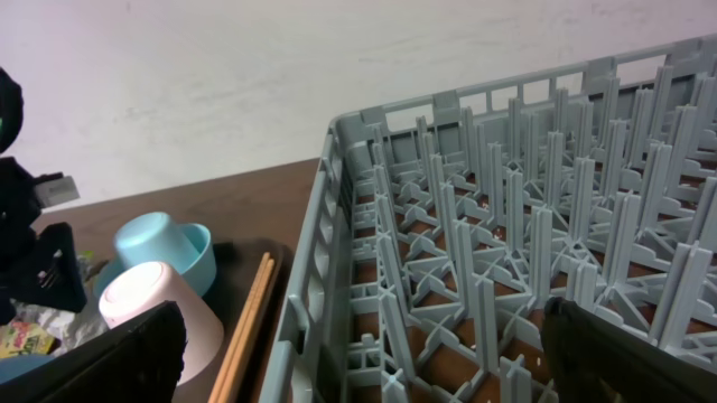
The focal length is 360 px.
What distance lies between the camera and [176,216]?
565mm

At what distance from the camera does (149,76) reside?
56.9 cm

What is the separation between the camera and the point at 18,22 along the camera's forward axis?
54.1 centimetres

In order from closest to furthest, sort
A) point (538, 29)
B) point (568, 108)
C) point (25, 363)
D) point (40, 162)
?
point (25, 363), point (568, 108), point (538, 29), point (40, 162)

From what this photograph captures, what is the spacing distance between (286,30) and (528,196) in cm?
39.9

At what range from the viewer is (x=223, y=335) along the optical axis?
1.067ft

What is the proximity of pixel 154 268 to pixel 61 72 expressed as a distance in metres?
0.491

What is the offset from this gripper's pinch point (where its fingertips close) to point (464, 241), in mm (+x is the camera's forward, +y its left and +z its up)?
(168, -79, 5)

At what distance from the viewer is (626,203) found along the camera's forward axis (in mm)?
241

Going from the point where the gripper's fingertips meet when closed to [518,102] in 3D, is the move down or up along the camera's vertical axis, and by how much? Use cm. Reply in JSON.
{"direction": "up", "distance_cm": 14.5}

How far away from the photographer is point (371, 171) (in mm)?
483

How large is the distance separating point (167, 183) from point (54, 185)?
35.6 cm

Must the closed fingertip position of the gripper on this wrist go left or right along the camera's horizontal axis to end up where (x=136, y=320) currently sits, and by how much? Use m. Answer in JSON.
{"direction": "left", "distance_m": 0.050}

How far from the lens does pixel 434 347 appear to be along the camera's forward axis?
0.268 m

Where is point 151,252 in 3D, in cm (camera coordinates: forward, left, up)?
(33.9, 19.1, -4.9)

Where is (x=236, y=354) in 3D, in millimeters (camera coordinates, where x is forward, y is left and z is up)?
(295, 96, -126)

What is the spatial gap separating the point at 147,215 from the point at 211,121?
277 millimetres

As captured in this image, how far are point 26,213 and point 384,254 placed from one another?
0.281 m

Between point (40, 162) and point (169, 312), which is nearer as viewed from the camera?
point (169, 312)

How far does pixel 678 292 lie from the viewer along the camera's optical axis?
19.9 cm

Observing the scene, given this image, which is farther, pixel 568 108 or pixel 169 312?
pixel 568 108

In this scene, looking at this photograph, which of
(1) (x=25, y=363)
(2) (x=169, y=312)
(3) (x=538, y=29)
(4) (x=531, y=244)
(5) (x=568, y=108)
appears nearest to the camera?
(2) (x=169, y=312)

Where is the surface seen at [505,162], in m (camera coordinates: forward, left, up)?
(0.440, -0.183, 0.045)

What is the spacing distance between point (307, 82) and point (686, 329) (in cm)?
51.0

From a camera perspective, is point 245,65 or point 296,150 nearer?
point 245,65

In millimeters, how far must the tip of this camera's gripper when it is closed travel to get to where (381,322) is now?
174

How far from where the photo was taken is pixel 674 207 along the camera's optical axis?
12.33 inches
